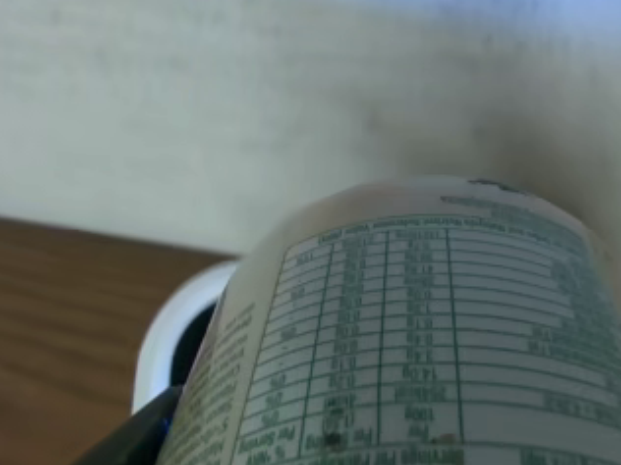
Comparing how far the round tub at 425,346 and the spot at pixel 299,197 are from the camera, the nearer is the round tub at 425,346.
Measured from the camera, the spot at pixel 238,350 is 0.08 meters away.
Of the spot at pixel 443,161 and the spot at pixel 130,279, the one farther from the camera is the spot at pixel 130,279.
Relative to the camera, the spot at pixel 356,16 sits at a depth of 0.15 meters.
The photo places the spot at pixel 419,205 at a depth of 0.09 meters.
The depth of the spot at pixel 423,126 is 0.17 meters.
